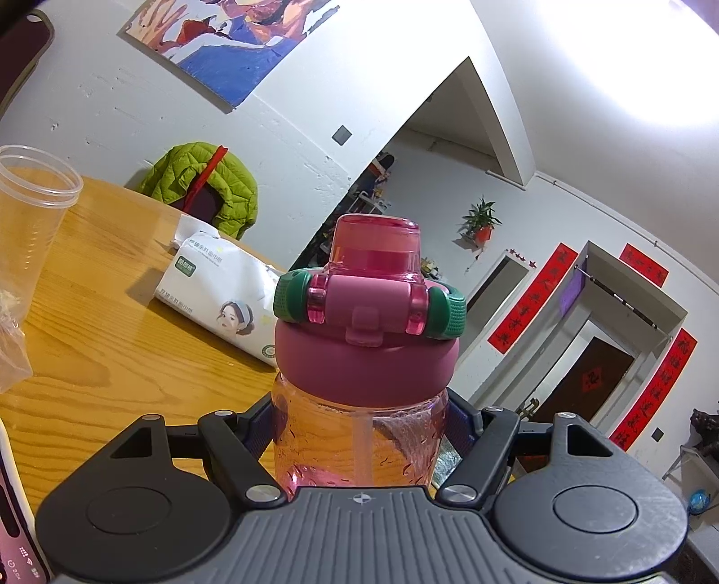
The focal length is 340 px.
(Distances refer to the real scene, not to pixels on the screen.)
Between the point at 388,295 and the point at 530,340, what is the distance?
337.2 centimetres

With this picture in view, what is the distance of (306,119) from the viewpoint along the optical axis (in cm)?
144.0

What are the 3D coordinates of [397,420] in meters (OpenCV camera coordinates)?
(0.010, 0.033, 0.099)

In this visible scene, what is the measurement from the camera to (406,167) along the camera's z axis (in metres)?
3.674

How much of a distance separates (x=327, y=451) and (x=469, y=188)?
137.53 inches

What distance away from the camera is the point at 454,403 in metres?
0.116

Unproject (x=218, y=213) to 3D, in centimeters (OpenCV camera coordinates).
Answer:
(-61.2, -41.8, 126.6)

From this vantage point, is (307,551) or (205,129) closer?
(307,551)

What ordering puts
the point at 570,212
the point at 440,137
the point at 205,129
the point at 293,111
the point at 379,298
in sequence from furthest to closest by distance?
the point at 440,137 > the point at 570,212 > the point at 293,111 > the point at 205,129 > the point at 379,298

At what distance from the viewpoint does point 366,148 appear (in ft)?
5.706

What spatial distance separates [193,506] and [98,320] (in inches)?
9.41

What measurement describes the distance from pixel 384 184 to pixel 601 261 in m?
2.554

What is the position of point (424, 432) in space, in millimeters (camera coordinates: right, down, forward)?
(20, 39, 104)

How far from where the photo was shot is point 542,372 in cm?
358.9

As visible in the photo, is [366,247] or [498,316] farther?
[498,316]

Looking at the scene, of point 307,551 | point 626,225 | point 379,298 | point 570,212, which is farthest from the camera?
point 570,212

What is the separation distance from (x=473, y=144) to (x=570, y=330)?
7.925ft

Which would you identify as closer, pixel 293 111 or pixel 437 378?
pixel 437 378

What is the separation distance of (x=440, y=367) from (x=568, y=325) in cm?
414.8

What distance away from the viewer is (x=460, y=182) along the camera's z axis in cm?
321.6

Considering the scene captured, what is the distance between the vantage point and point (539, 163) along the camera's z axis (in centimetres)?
266.9

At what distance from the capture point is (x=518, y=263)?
8.903ft

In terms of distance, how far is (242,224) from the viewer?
4.483ft
